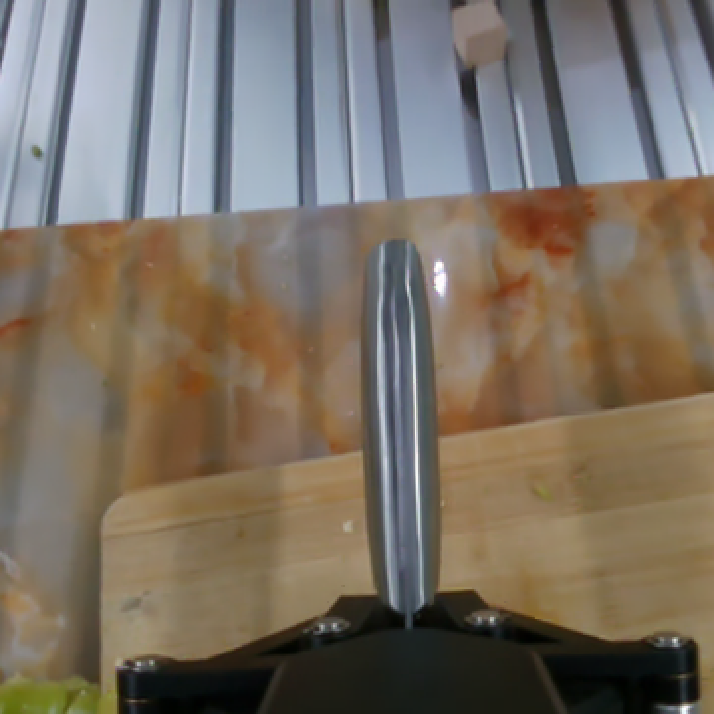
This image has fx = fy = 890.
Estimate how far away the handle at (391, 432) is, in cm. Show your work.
Real size ~ 1.3 cm
Endpoints: (363, 434), (436, 431)
Size in pixels = sqrt((436 - 363)**2 + (434 - 431)**2) = 73 px
Depth = focal length * real size / size in pixels = 890 * 1.3 / 73 = 15.8 cm
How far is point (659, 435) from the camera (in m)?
0.336
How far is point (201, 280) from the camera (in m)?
0.399
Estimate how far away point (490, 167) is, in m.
0.421
